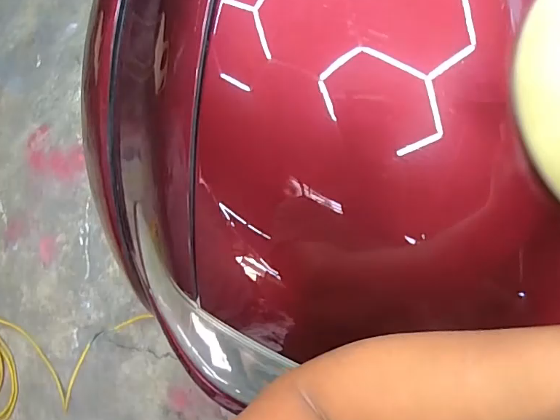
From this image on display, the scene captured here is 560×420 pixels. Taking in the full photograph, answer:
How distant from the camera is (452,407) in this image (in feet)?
0.728

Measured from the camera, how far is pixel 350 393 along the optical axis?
25.2 centimetres

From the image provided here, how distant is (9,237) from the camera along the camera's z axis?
4.224ft

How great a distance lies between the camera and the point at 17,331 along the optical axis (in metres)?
1.237

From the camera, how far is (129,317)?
4.344ft

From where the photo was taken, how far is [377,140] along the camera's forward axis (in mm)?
530

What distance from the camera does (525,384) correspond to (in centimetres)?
20.1

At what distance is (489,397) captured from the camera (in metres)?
0.211
